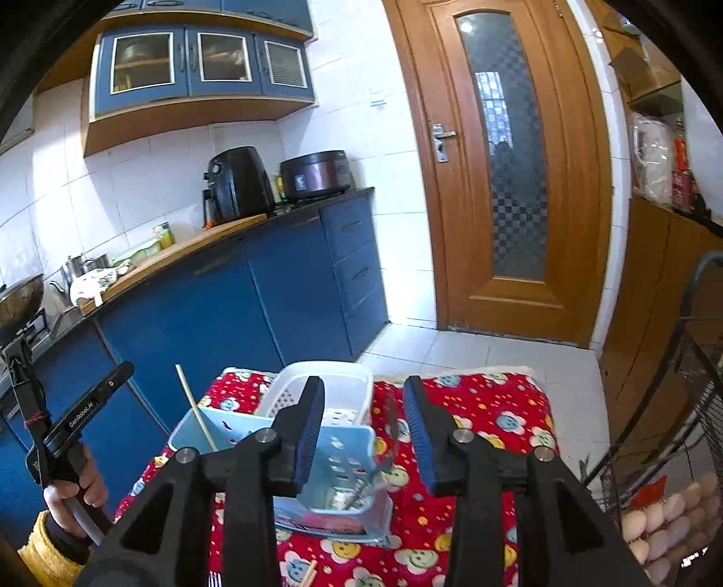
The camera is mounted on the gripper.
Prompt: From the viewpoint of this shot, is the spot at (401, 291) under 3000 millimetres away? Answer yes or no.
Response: yes

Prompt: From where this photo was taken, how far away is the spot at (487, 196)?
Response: 1040 millimetres

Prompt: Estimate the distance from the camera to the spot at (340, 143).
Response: 1227 millimetres

